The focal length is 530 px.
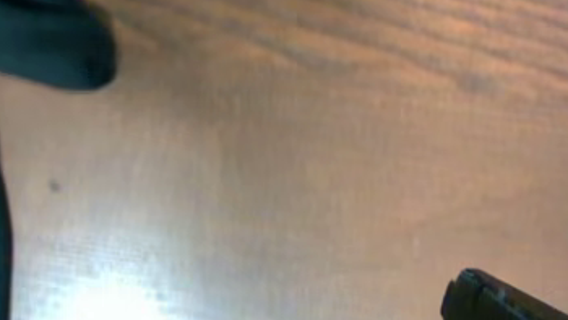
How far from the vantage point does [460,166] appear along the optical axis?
30.2 cm

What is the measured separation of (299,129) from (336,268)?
7.5 cm

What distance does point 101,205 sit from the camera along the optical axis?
0.854 ft

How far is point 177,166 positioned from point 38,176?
0.071 meters

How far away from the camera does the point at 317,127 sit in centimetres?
28.4

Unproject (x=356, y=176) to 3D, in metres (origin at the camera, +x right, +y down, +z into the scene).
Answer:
(0.037, 0.008, 0.289)

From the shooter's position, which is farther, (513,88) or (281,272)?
(513,88)

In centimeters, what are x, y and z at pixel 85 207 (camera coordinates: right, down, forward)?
(-10.1, 2.4, 25.8)

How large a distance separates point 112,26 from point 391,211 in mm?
176

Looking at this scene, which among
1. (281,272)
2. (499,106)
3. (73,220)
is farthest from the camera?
(499,106)

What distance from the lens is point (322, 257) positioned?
0.286 meters

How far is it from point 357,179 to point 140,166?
114 mm

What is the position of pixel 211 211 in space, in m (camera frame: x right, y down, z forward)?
(-0.038, 0.027, 0.273)

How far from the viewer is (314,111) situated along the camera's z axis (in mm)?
284

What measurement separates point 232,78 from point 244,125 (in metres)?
0.025

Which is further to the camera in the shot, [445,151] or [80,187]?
[445,151]

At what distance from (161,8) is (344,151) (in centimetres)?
12.2

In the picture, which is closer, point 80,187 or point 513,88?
point 80,187

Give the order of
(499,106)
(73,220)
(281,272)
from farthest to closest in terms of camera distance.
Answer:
1. (499,106)
2. (281,272)
3. (73,220)

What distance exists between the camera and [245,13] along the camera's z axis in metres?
0.274

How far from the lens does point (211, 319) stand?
0.274 metres

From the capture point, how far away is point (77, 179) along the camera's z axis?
25.7 cm

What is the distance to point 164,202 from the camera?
26.7 centimetres
